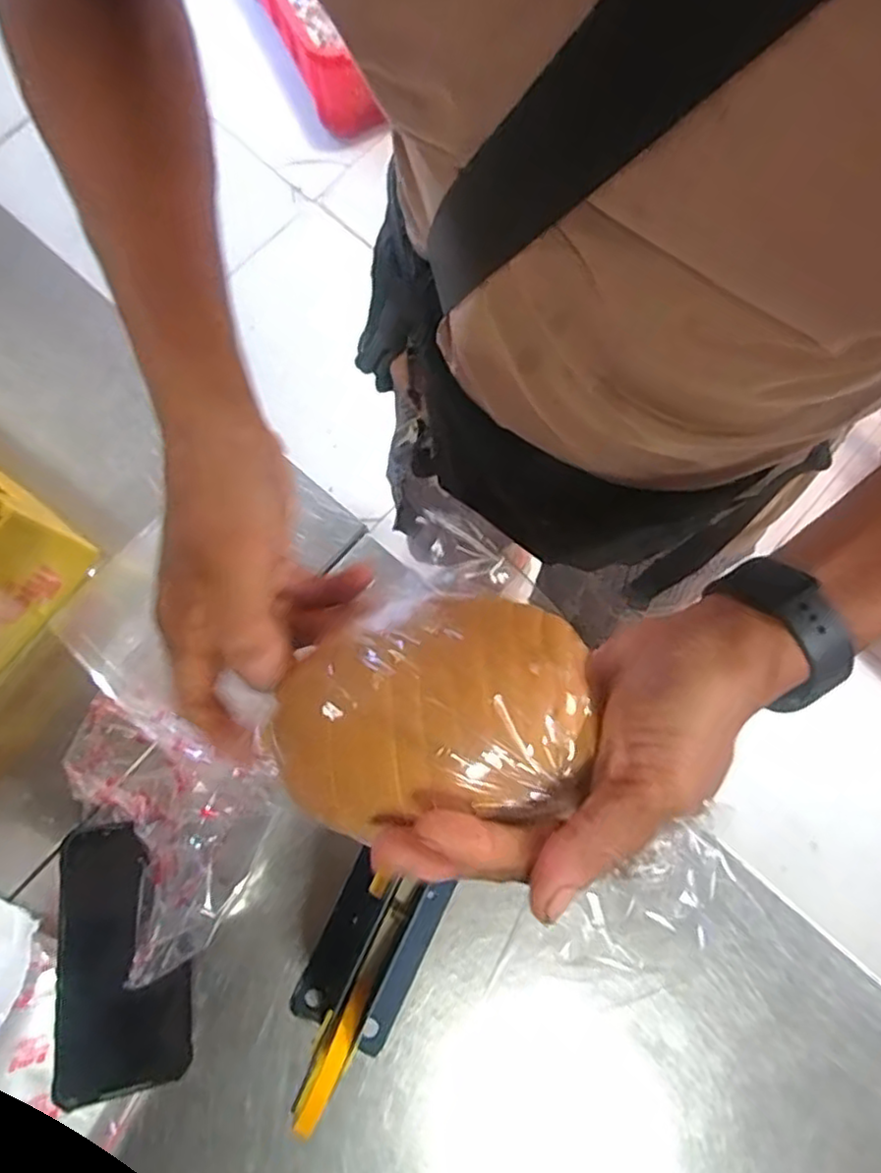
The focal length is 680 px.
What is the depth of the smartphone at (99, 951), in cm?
45.3
